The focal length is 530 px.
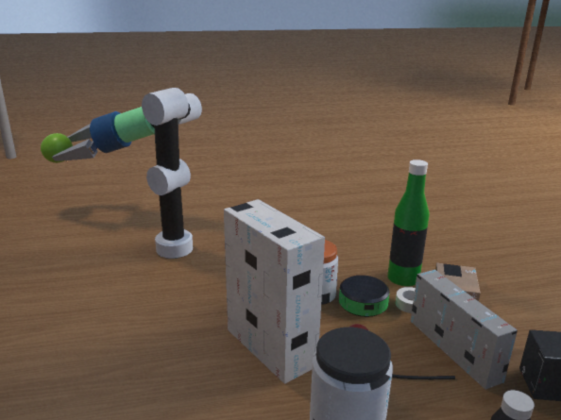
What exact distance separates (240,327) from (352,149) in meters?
1.019

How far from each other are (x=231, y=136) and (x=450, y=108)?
3.257ft

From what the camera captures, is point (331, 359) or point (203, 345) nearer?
point (331, 359)

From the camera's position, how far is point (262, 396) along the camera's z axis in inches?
28.21

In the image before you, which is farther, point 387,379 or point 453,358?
point 453,358

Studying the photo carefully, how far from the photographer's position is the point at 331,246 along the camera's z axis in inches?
35.52

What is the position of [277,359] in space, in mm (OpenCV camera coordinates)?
(-5, 210, 738)

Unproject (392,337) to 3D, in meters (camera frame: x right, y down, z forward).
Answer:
(0.178, 0.203, 0.838)

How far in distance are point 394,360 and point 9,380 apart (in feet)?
1.823

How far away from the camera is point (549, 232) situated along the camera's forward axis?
3.880ft

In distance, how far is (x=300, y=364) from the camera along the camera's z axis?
74.6 cm

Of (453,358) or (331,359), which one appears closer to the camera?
(331,359)

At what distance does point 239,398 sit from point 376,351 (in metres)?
0.235

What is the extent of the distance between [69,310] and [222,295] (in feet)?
0.854

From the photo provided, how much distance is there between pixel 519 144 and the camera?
177.5cm

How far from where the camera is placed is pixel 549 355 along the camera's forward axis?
27.43 inches

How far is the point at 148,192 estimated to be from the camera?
1363 mm

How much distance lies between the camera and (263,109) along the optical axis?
2167 mm

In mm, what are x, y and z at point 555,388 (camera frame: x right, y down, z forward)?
(370, 240, 709)

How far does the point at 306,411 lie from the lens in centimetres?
69.5

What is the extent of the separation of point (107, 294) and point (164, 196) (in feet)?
0.694
